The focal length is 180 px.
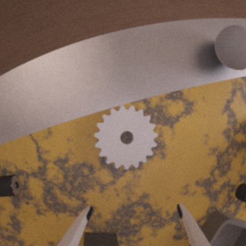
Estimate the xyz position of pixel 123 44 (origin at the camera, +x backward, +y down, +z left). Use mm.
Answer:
(-175, -83, 1)

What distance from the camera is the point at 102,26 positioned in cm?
111.1

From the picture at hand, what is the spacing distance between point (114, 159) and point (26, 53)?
121.6 cm

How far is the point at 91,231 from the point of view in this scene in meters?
0.167

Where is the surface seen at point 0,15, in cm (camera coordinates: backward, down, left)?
(-99.5, -84.8, 100.5)

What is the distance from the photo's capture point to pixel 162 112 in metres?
0.180

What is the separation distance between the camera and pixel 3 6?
3.265ft

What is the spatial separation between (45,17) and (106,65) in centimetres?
126.6

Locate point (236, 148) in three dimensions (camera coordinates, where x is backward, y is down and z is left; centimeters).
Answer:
(-19.4, 3.3, -14.8)

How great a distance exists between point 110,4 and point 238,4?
54.82 inches

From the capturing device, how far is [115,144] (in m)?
0.160

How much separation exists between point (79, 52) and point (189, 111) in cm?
13.3

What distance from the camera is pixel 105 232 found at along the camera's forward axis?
0.169 metres

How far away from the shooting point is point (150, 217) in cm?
17.6

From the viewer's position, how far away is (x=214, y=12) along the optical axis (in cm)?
125.2

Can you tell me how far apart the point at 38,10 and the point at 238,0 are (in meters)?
1.966

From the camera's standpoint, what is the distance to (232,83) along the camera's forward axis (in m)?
0.194

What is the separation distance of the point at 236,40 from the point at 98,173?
19.9 centimetres
